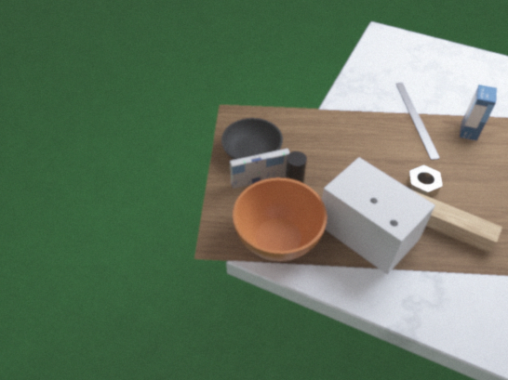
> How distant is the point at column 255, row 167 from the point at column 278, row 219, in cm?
7.6
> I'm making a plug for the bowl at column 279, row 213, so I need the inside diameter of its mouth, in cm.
10.4
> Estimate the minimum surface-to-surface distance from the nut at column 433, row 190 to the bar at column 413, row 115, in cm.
3.6
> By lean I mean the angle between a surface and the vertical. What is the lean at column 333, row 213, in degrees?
0
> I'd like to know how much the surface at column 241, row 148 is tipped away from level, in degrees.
1
